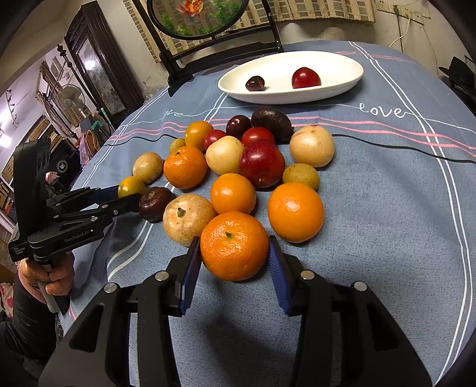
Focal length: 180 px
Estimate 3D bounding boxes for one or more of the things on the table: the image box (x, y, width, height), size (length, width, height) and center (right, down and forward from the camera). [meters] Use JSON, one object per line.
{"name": "orange fruit", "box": [200, 211, 69, 70], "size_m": [0.039, 0.037, 0.032], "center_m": [0.001, 0.035, 0.110]}
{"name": "orange fruit", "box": [268, 182, 56, 61], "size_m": [0.033, 0.033, 0.029], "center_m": [0.037, 0.015, 0.112]}

